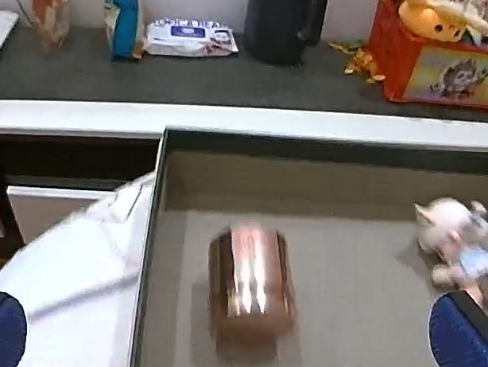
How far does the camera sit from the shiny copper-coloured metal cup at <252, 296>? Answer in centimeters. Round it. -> Seen from the camera, the shiny copper-coloured metal cup at <252, 296> lies at a depth of 23 cm.
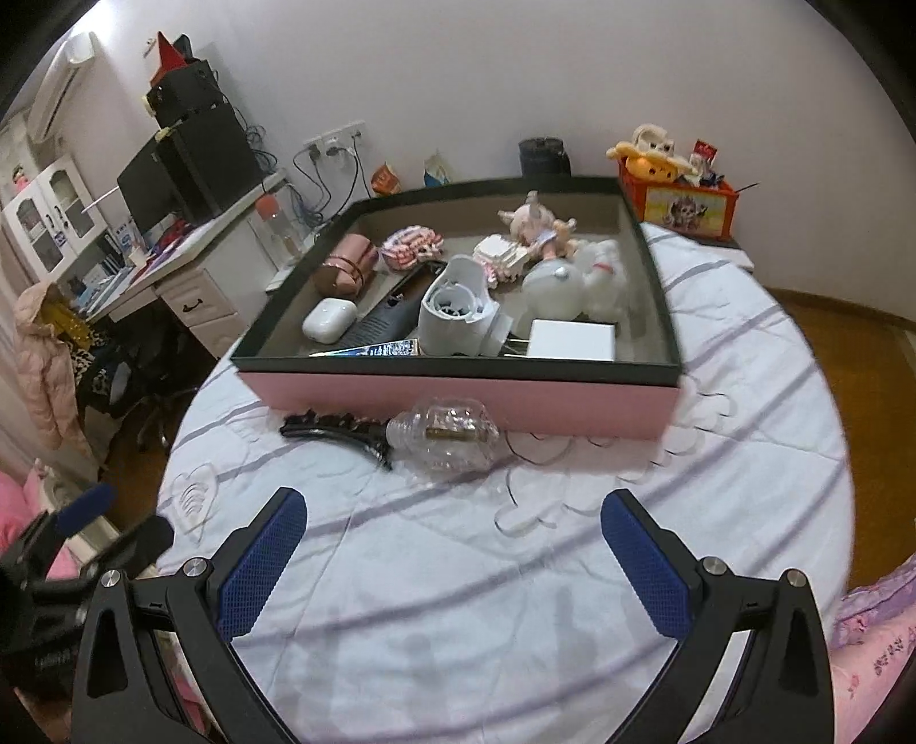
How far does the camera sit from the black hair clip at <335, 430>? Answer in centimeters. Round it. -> Seen from the camera, the black hair clip at <335, 430> lies at a depth of 22 cm.
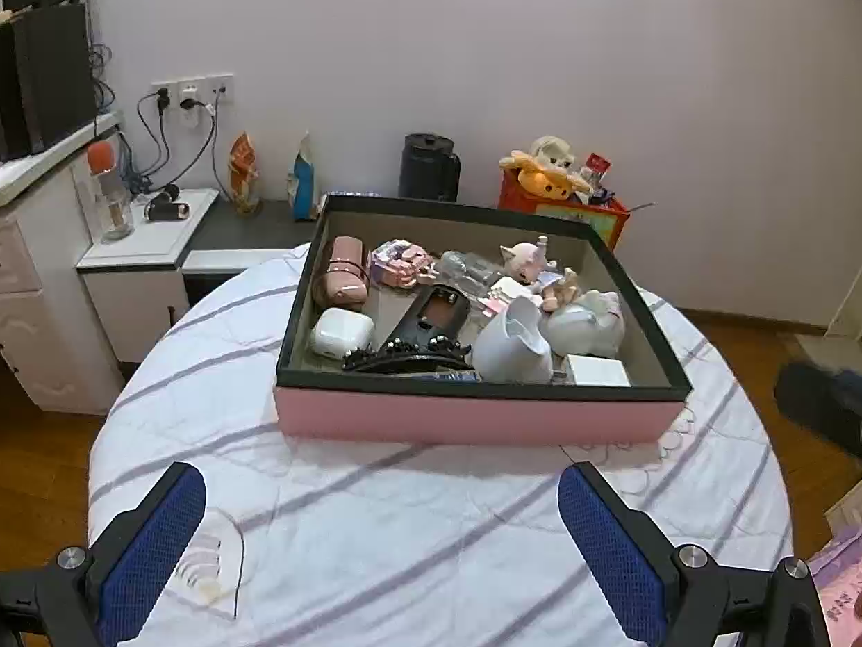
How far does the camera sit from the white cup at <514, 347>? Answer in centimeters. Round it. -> Seen from the camera, the white cup at <514, 347> lies at a depth of 26 cm.
